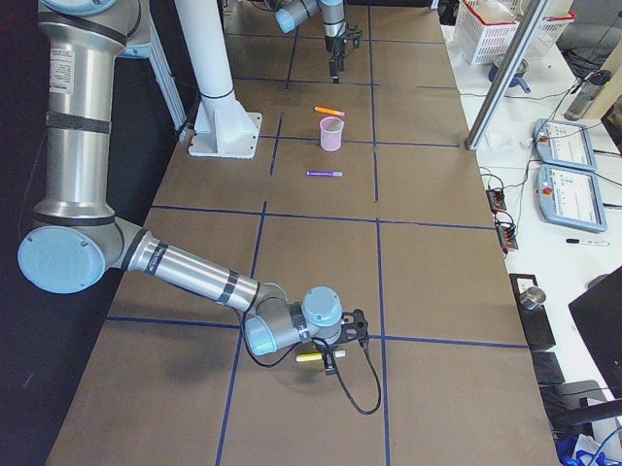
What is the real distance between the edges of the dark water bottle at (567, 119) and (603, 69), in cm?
23.6
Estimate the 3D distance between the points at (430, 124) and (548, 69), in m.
0.996
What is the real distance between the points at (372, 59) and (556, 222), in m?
1.138
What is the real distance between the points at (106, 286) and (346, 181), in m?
0.913
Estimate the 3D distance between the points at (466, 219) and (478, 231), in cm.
5.8
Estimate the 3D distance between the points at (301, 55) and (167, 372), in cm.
158.2
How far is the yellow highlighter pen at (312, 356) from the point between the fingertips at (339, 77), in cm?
105.9
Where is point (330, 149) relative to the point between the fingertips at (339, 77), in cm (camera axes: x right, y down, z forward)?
-3.4, 28.8, 0.9
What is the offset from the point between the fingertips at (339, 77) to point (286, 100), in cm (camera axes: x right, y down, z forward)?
-22.6, 2.2, 19.9
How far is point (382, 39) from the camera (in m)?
1.940
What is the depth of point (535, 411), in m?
0.900
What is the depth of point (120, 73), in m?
1.154
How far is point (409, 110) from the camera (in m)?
1.587
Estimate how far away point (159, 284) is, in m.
1.098
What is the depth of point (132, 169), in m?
1.304
